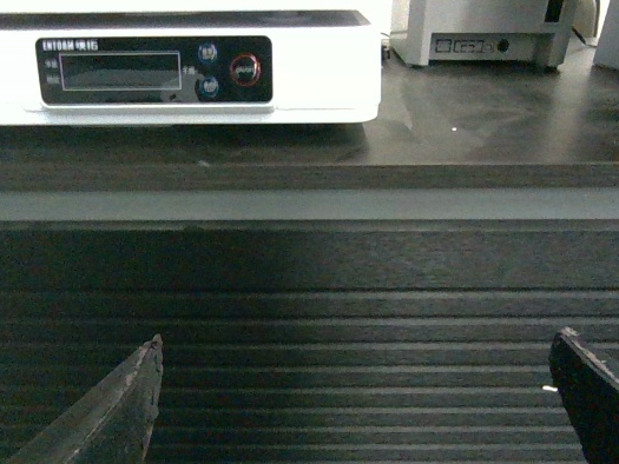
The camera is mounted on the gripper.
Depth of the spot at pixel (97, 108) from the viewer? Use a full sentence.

The image puts the spot at pixel (97, 108) at a depth of 272 millimeters.

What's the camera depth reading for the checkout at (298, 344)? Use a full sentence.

The camera's distance to the checkout at (298, 344) comes out to 316 millimeters.

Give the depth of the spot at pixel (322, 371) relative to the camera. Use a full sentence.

Along the camera's viewing axis, the spot at pixel (322, 371) is 332 millimeters out.

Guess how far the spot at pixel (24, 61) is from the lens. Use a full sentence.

The distance from the camera to the spot at pixel (24, 61) is 263 millimeters.

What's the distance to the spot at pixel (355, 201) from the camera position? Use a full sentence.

The spot at pixel (355, 201) sits 274 millimeters from the camera.

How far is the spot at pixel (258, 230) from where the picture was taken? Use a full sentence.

The spot at pixel (258, 230) is at a depth of 282 millimeters.

